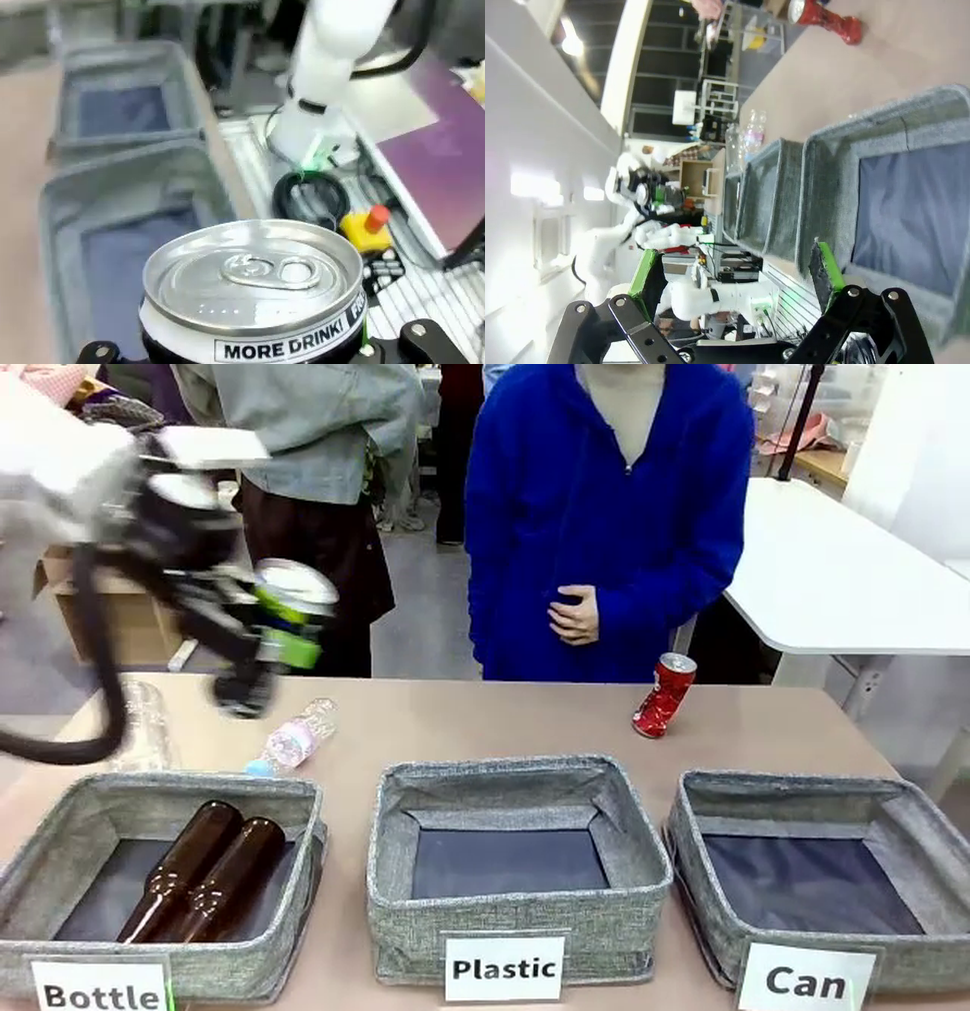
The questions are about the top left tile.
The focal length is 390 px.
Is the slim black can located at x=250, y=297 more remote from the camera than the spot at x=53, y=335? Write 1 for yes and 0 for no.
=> 0
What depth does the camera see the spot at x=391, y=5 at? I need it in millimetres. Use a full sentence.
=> The spot at x=391, y=5 sits 575 mm from the camera.
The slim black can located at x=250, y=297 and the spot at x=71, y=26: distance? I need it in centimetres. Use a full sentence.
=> The distance from the slim black can located at x=250, y=297 to the spot at x=71, y=26 is 194.7 cm.
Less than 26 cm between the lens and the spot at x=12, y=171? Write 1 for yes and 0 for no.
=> 0
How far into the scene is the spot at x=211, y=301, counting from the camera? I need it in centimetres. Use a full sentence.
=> The camera is separated from the spot at x=211, y=301 by 9.9 cm.
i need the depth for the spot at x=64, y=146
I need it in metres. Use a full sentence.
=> From the viewpoint of this photo, the spot at x=64, y=146 is 0.500 m away.
